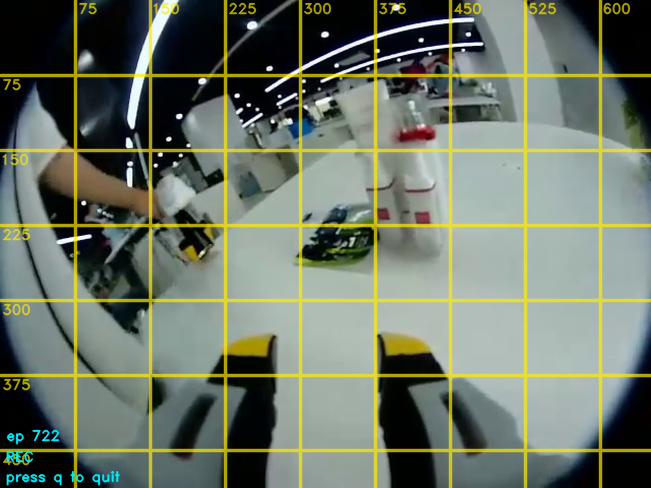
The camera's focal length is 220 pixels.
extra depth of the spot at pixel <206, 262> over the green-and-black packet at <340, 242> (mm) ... 142
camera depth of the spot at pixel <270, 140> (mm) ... 3280
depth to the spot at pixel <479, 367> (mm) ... 103
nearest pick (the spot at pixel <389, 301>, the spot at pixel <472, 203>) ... spot at pixel <389, 301>
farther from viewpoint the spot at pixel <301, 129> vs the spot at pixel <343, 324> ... spot at pixel <301, 129>
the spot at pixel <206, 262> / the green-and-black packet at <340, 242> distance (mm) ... 335
